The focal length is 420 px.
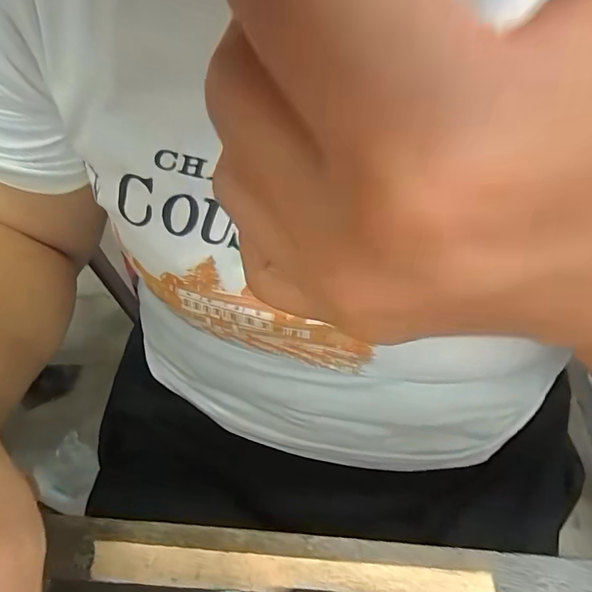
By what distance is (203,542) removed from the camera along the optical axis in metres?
0.185

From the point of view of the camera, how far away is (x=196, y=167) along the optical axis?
191 millimetres

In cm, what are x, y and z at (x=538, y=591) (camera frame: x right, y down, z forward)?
(9.9, 12.3, 17.4)

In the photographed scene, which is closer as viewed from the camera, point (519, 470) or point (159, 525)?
point (159, 525)

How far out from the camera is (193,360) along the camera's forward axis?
0.295m

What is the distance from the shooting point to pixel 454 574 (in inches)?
6.96

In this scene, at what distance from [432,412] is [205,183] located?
0.668 ft

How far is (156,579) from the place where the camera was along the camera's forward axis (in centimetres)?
17.4

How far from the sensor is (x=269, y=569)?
0.178 m

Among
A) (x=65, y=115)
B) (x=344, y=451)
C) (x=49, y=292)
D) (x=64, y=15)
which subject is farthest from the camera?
(x=344, y=451)

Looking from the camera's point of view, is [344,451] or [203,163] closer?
[203,163]

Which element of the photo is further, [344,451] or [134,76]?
[344,451]

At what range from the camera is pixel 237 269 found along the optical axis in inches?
7.95

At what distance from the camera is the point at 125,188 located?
0.200 metres

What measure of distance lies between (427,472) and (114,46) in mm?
326

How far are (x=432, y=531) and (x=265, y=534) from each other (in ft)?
0.603

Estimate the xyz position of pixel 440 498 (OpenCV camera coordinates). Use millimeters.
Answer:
(108, 155, 320)

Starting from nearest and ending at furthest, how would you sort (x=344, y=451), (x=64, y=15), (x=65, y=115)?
(x=64, y=15) < (x=65, y=115) < (x=344, y=451)

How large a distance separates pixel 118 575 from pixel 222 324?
12.9 centimetres

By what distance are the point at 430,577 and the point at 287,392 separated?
136 millimetres

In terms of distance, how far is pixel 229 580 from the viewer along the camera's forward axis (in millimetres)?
175

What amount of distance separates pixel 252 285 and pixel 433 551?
0.149m

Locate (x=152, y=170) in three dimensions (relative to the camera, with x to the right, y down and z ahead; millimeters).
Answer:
(-65, -56, 191)
